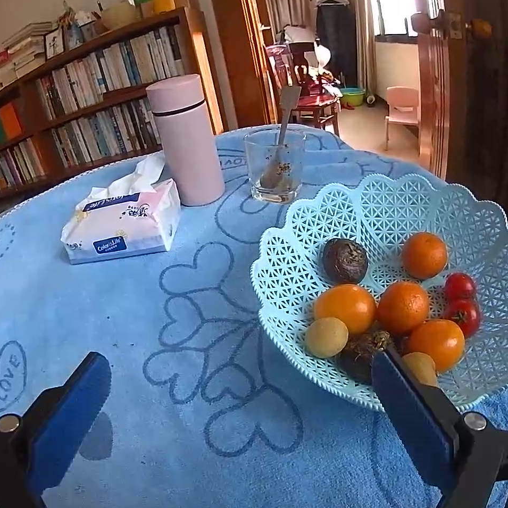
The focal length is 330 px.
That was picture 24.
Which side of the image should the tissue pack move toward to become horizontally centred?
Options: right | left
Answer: right
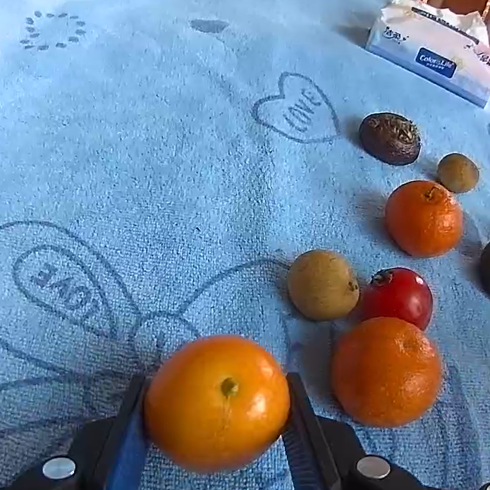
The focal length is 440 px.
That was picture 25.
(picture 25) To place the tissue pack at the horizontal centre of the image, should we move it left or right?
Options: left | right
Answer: left
